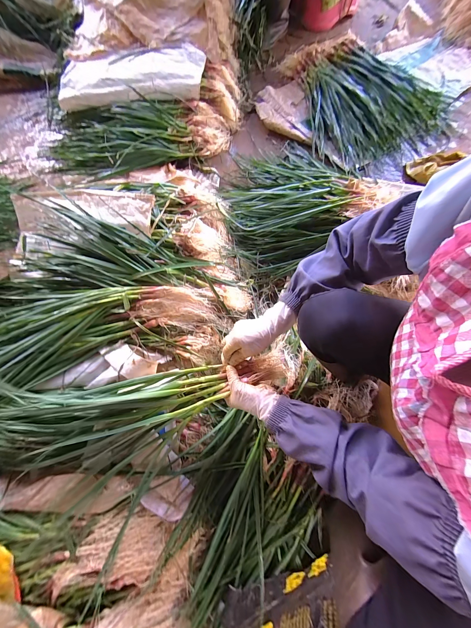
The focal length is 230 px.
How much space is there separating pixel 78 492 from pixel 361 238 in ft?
2.266

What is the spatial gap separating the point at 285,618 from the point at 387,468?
1.890 feet

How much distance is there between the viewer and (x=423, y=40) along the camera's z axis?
102.7cm

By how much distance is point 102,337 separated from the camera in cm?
53.6

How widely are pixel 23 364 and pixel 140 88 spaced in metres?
1.036

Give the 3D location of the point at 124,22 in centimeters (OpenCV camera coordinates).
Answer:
(-41.3, -108.5, 85.7)

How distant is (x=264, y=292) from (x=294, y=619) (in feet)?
2.682

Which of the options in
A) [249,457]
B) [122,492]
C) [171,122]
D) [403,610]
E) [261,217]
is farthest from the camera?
[171,122]

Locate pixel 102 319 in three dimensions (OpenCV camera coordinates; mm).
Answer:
(-316, 12, 546)

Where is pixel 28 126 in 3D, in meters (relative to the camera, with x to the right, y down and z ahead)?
(-0.925, -0.838, 1.027)

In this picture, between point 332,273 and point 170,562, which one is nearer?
point 332,273

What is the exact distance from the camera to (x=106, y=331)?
1.781 ft

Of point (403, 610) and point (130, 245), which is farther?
point (130, 245)

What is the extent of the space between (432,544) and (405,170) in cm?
112.3

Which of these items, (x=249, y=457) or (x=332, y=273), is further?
(x=249, y=457)

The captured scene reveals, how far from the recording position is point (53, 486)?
0.470 metres

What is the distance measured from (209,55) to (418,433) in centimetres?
135.7

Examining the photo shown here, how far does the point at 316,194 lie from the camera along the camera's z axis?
72.0 cm

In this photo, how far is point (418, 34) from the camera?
103.1 cm

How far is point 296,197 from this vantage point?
0.720 m

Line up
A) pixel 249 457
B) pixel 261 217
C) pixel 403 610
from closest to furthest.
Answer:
pixel 403 610
pixel 249 457
pixel 261 217

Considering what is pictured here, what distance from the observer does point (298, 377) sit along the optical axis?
21.26 inches

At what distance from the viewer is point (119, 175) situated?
2.913 feet
